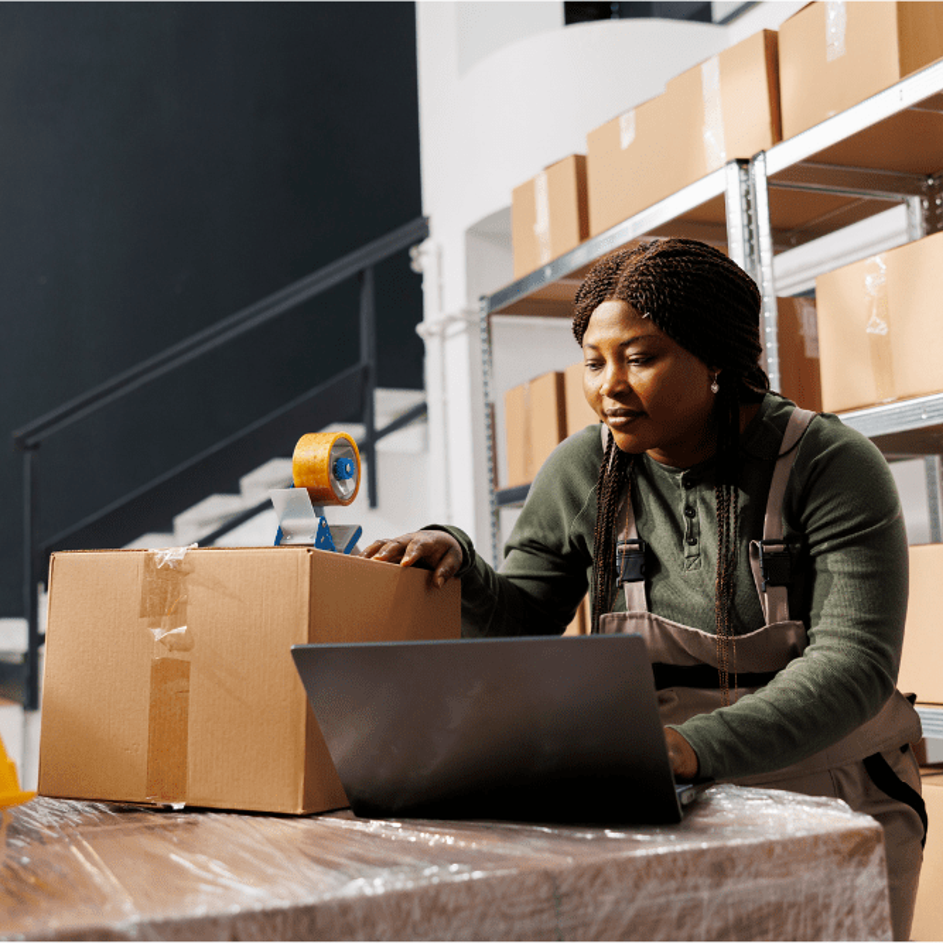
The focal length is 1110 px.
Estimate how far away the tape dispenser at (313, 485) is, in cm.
96.1
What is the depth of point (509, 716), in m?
0.704
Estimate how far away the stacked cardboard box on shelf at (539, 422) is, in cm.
296.5
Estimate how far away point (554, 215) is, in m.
2.906
